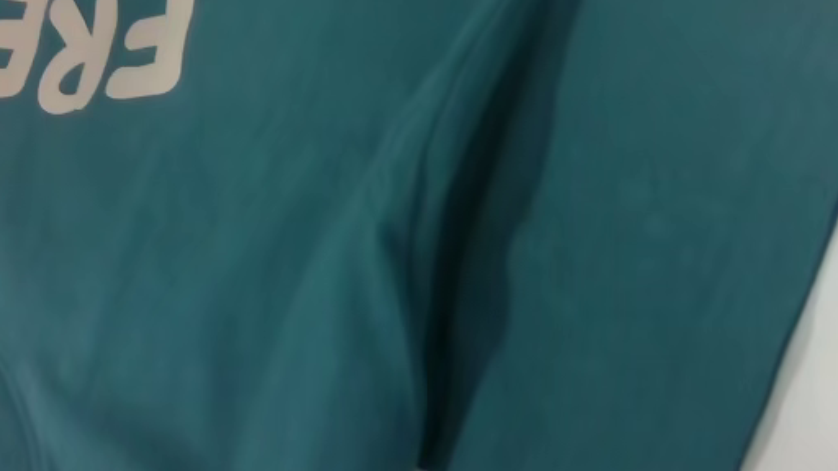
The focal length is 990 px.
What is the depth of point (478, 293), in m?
0.275
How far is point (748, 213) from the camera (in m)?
0.250
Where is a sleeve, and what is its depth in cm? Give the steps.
Pixel: (727, 7)
Edge pixels: (499, 147), (822, 255)
Size in the image = √((822 − 499)² + (255 − 147)²) = 341 px
Actual size ≈ 9.2 cm
Distance = focal length × actual size / size in the image = 990 × 9.2 / 341 = 26.7 cm
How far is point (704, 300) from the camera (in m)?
0.248
